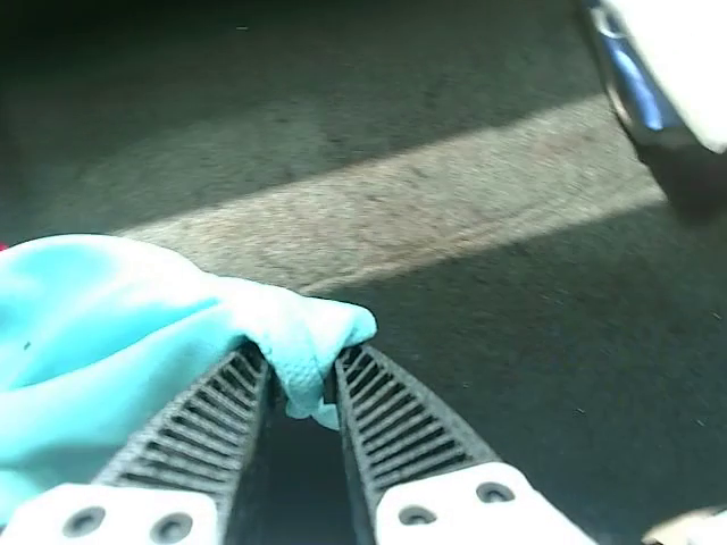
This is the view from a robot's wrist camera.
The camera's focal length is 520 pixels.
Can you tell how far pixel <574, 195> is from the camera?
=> 34.2 cm or so.
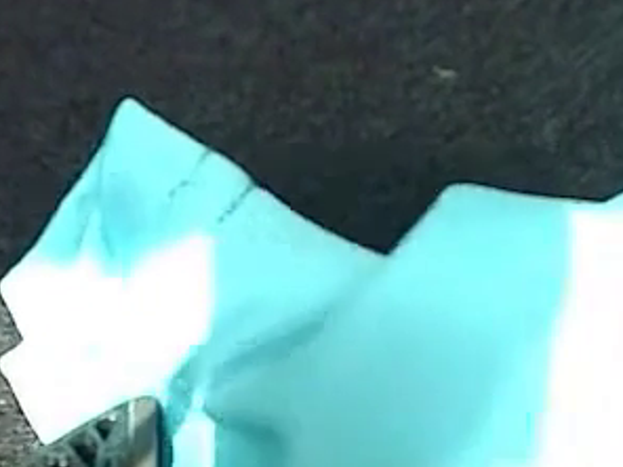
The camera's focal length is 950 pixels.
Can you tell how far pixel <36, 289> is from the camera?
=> 12.4 cm or so.
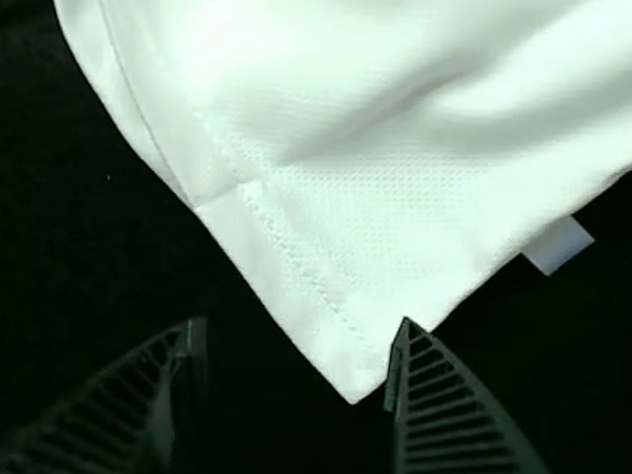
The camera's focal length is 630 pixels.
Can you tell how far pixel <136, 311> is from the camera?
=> 17.2 cm or so.
